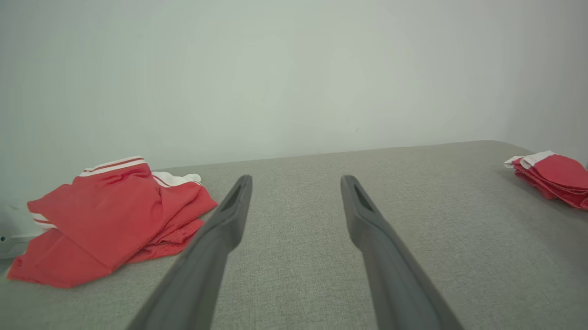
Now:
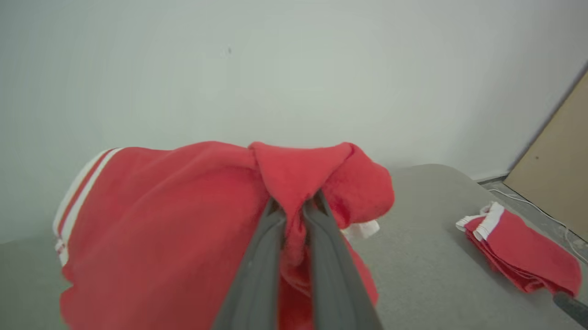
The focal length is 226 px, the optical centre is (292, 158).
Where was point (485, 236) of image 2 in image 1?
[532, 163]
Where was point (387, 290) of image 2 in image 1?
[431, 198]
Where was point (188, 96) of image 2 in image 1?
[261, 73]
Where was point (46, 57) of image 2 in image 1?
[172, 44]
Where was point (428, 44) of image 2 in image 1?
[463, 22]
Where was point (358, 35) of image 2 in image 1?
[395, 17]
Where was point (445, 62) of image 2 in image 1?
[484, 39]
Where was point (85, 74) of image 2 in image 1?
[194, 56]
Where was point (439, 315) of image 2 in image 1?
[486, 217]
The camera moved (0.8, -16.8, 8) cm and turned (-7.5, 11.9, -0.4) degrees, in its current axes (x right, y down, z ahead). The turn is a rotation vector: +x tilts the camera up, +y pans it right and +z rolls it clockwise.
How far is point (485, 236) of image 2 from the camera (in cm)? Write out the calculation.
Same point in image 1: (532, 163)
Lens distortion: too large to triangulate
Estimated depth: about 35.2 cm
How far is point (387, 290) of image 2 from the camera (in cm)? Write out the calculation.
Same point in image 1: (431, 198)
Lens distortion: small
With the camera's turn undone = (431, 198) rotated by (7.5, -11.9, 0.4) degrees = (371, 166)
Parallax in y = 166 - 290 = -124 px
Pixels from centre = 166 - 158 = 8 px
Depth = (focal length * move down - pixels from centre * move ahead) / parallax = (226 * (-16.8) - 8 * 8) / (-124) = (-3796.8 - 64) / (-124) = -3860.8 / (-124) = 31.1 cm
